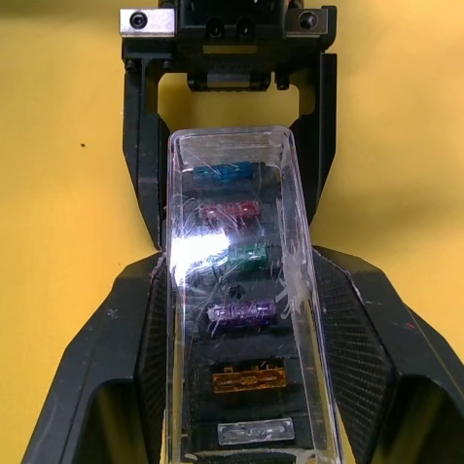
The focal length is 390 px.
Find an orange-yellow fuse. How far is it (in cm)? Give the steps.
Location: (264, 375)
Endpoints: (212, 381), (285, 373)
Apparent span = √((285 - 212)² + (381 - 373)²) = 73 px
Actual span ≈ 1.6 cm
Distance from the camera = focal length × actual span / apparent span = 390 × 1.6 / 73 = 8.5 cm
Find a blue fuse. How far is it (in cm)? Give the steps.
Location: (225, 172)
Endpoints: (193, 175), (252, 169)
Apparent span = √((252 - 193)² + (175 - 169)²) = 59 px
Actual span ≈ 1.7 cm
Distance from the camera = focal length × actual span / apparent span = 390 × 1.7 / 59 = 11.2 cm
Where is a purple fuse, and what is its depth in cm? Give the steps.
Location: (253, 313)
Endpoints: (209, 319), (276, 312)
Apparent span = √((276 - 209)² + (319 - 312)²) = 67 px
Actual span ≈ 1.6 cm
Distance from the camera = focal length × actual span / apparent span = 390 × 1.6 / 67 = 9.3 cm
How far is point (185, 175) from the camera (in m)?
0.112
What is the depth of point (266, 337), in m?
0.088
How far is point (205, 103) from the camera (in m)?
0.170
